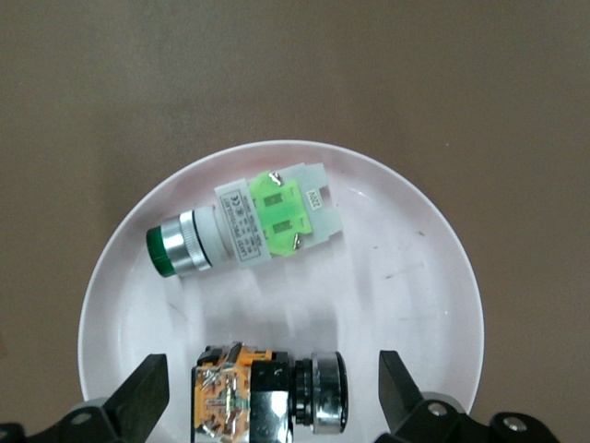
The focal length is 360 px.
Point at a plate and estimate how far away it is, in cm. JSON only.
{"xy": [390, 283], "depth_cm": 18.2}
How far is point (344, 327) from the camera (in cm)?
18.1
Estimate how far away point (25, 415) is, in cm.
16.8
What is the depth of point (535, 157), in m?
0.189
